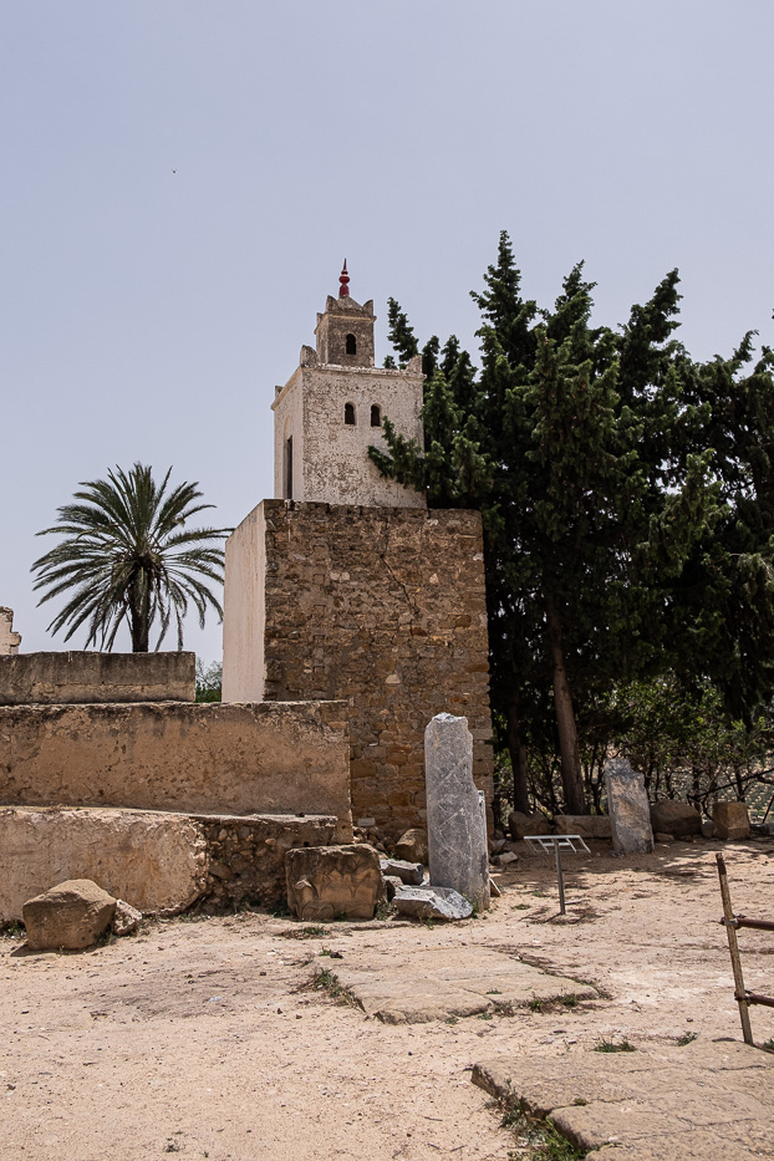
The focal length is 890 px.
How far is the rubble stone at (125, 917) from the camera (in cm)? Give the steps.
Edges: (119, 899), (119, 936)
Real size: about 26.8 cm
Size in the image = 936 - 899 = 37 px
Depth = focal length * real size / size in the image = 890 * 26.8 / 37 = 644.6 cm
